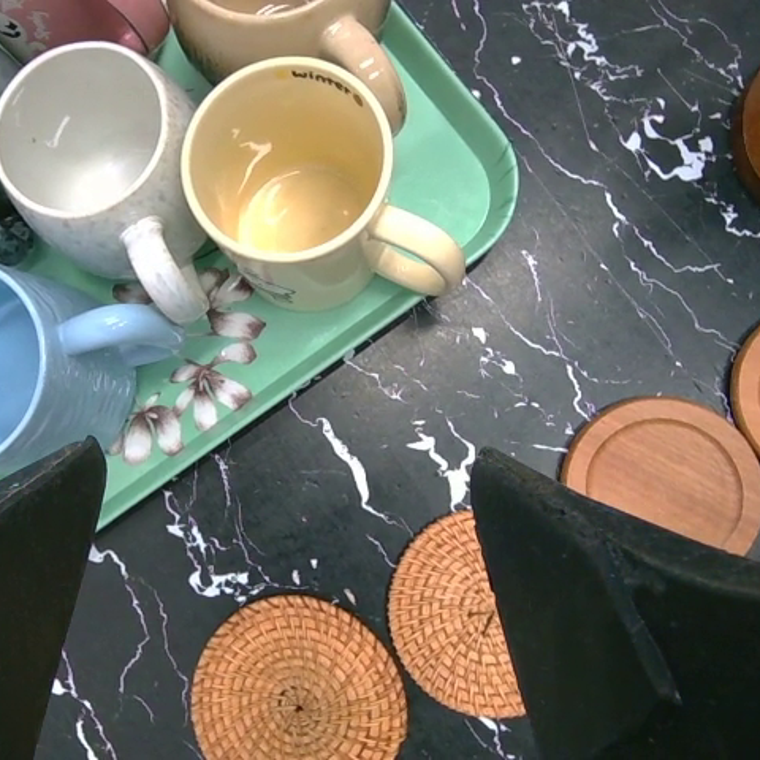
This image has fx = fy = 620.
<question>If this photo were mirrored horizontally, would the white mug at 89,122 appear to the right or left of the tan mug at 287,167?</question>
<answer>right</answer>
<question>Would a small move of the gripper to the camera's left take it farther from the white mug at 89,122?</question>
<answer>no</answer>
